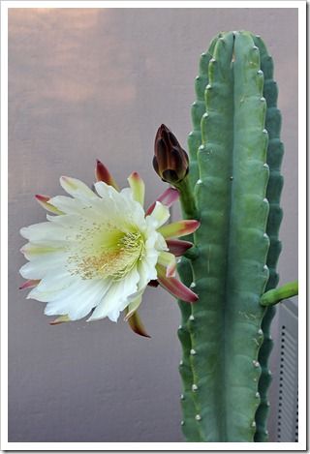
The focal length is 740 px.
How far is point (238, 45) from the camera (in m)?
0.743
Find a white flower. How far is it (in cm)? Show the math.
Position in the image: (102, 250)
Edges: (22, 275), (195, 221)
Size in pixels = sqrt((195 - 22)**2 + (275 - 221)**2) = 181 px
Real size ~ 16.0 cm
Distance = focal length * real size / size in pixels = 740 * 16.0 / 181 = 65.4 cm
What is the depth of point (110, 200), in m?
0.646
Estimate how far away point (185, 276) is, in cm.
75.6
